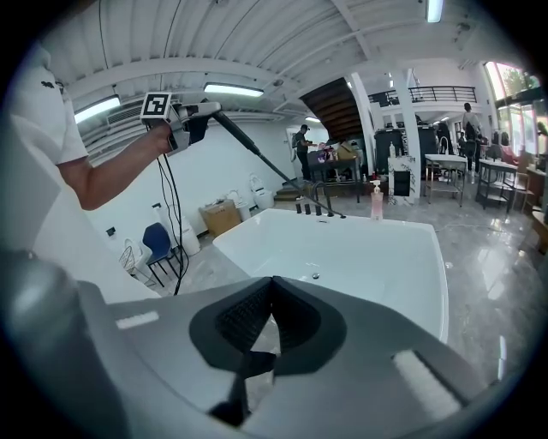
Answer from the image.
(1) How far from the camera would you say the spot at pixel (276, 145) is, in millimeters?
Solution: approx. 4059 mm
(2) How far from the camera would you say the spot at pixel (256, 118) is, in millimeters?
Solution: approx. 3344 mm
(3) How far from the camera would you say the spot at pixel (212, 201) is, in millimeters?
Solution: approx. 2946 mm
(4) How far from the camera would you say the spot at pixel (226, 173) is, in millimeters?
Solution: approx. 3096 mm
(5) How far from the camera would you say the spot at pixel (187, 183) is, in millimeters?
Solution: approx. 2517 mm
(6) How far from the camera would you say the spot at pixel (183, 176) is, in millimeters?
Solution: approx. 2447 mm
